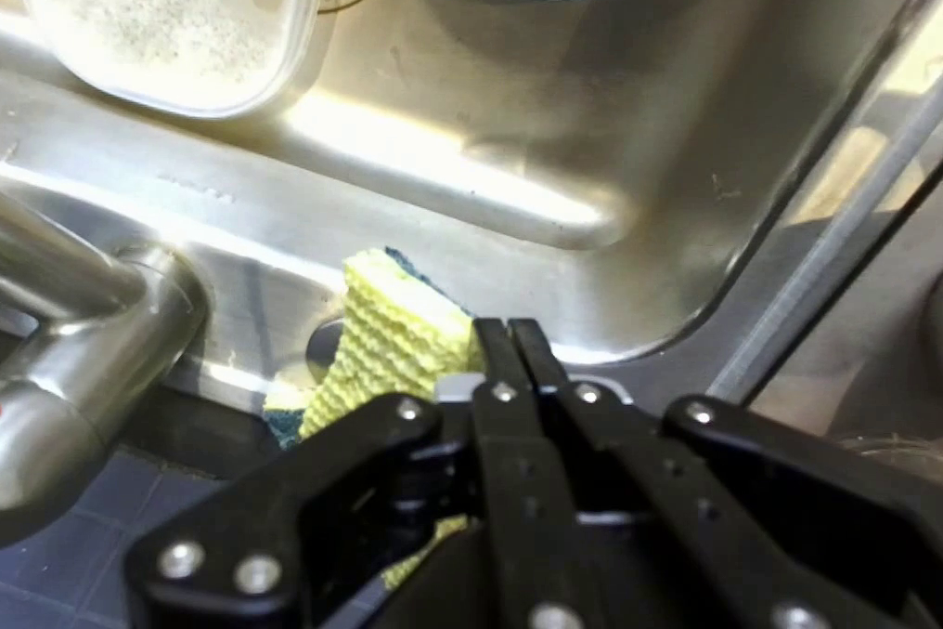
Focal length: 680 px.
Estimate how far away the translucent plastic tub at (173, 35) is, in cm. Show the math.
Actual size ≈ 14.0 cm
Edges: (46, 39), (309, 39)
Size in pixels = 309 - 46 = 263 px
Distance from the camera = focal length * actual size / size in pixels = 680 * 14.0 / 263 = 36.2 cm
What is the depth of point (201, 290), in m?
0.324
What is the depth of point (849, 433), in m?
0.304
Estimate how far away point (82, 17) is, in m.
0.348
